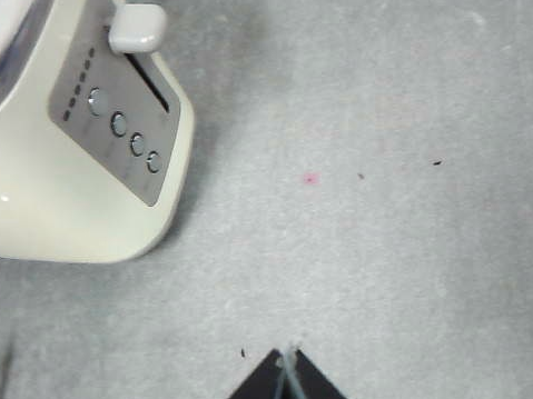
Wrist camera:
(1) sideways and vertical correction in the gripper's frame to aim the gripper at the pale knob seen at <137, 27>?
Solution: Left by 79 millimeters and up by 91 millimeters
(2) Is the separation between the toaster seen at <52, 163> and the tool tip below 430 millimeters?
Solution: Yes
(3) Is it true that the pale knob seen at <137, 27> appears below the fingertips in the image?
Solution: No
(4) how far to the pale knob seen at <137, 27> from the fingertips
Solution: Approx. 206 millimeters
